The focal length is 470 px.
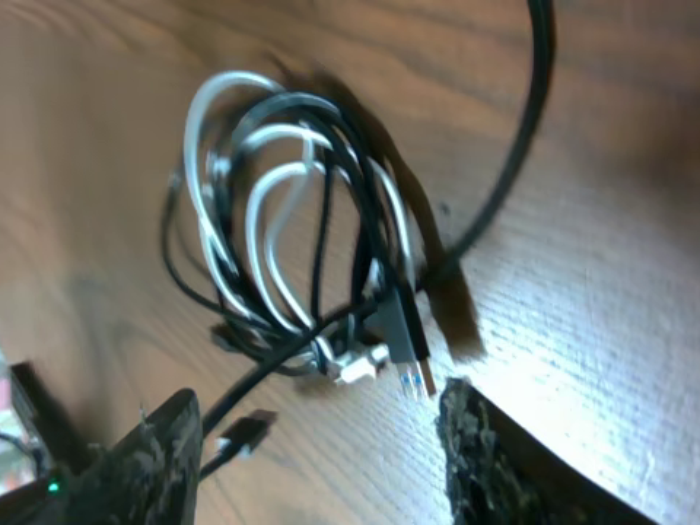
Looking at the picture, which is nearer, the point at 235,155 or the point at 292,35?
the point at 292,35

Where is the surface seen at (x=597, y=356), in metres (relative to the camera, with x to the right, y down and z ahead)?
(0.071, 0.027, 0.143)

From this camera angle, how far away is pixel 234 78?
0.741 ft

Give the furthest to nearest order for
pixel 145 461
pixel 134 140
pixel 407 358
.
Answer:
pixel 134 140, pixel 407 358, pixel 145 461

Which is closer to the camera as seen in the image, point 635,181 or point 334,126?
point 635,181

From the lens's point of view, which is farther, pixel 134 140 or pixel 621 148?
pixel 134 140

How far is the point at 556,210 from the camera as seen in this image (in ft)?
0.47

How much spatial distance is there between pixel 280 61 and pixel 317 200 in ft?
0.21

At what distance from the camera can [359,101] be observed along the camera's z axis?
182 mm

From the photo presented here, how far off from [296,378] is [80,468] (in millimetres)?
341

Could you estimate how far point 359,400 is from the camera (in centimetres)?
20.6

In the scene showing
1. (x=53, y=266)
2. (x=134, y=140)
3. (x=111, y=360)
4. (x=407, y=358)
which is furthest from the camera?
(x=53, y=266)

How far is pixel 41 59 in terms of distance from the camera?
0.38 metres

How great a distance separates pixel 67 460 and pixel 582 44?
52.6 cm

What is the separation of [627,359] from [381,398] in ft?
0.30

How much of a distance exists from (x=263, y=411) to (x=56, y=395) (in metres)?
0.38

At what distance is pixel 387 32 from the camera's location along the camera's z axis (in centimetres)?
17.0

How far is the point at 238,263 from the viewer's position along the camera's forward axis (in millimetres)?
240

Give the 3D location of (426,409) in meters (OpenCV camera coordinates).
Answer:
(0.029, 0.056, 0.184)

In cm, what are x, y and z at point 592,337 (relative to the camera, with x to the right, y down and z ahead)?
(7.0, 2.2, 14.3)

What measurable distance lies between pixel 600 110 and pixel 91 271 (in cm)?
38.0

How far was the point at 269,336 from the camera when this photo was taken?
0.23 metres

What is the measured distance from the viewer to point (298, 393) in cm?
23.1
